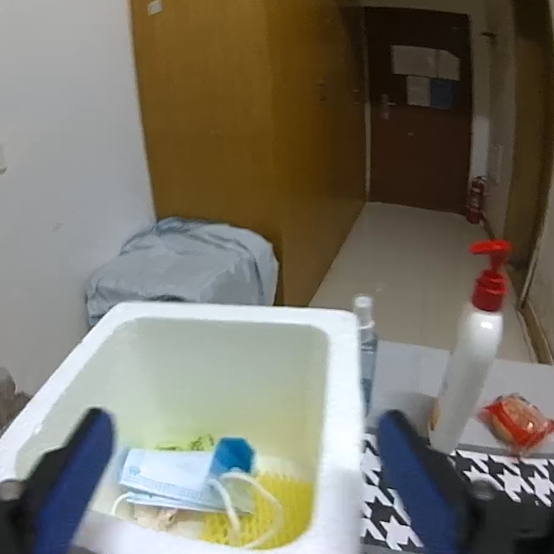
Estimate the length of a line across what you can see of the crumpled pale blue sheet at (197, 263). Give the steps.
Actual size ~ 69.5 cm
Edge pixels: (90, 276), (274, 255)
Apparent size = sqrt((274 - 90)**2 + (276 - 255)**2) = 185 px
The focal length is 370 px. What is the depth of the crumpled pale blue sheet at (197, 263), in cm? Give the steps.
Distance = focal length * actual size / apparent size = 370 * 69.5 / 185 = 139.0 cm
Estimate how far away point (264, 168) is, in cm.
128.3
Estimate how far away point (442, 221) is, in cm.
297.9
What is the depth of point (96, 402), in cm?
21.6
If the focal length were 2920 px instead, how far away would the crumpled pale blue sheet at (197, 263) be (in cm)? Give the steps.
Distance = focal length * actual size / apparent size = 2920 * 69.5 / 185 = 1097.0 cm
